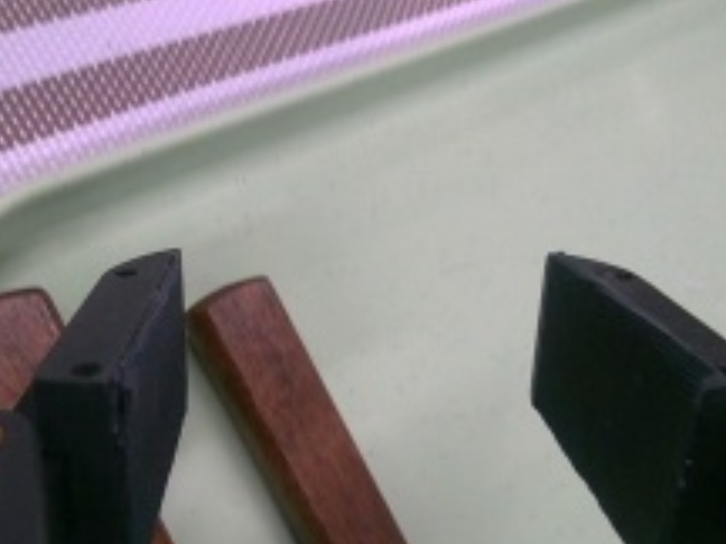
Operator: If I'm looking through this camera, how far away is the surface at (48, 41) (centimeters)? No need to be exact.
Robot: Roughly 14 centimeters.
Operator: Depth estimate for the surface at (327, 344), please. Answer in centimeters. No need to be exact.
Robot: Roughly 14 centimeters.
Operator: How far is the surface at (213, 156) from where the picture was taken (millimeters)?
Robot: Roughly 134 millimeters.
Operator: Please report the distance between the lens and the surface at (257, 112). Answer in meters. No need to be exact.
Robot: Roughly 0.13 meters.
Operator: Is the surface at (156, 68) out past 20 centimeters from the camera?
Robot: No.
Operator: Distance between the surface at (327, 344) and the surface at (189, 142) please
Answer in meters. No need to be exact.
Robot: Roughly 0.04 meters.
